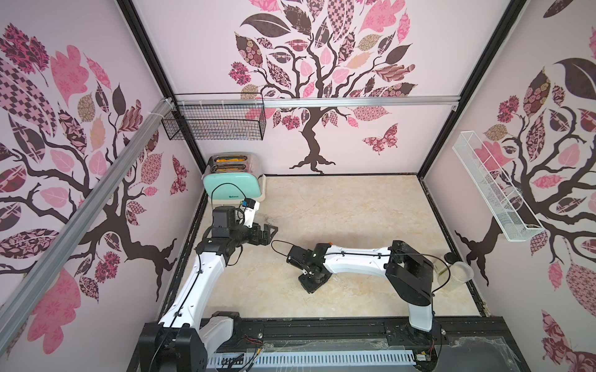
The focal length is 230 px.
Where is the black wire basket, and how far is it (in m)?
(241, 114), 0.950 m
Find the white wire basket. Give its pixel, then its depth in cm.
(514, 215), 67.3 cm
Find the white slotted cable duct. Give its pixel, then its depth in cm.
(404, 358), 71.3 cm
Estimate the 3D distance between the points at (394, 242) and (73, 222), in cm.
75.0
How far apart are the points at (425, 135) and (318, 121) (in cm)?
53.3
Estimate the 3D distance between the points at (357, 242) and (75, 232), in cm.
89.6
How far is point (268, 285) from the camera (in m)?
0.868
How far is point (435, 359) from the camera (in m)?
0.717
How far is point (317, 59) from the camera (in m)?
0.833
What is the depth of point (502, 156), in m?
0.771
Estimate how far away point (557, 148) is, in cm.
60.1
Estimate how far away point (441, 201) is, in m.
1.123
